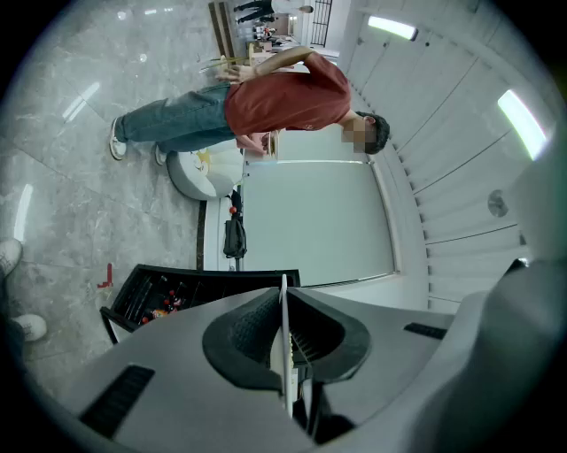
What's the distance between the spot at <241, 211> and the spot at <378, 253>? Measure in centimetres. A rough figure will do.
~181 cm

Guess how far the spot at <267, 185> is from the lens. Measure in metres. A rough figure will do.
Looks like 1.68 m.

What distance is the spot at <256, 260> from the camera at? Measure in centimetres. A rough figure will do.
148 cm from the camera.

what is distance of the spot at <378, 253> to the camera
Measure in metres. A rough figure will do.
Its depth is about 1.47 m.

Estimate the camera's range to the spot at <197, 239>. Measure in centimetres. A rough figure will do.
I'd estimate 133 cm.

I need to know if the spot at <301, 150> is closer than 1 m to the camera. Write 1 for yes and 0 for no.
0

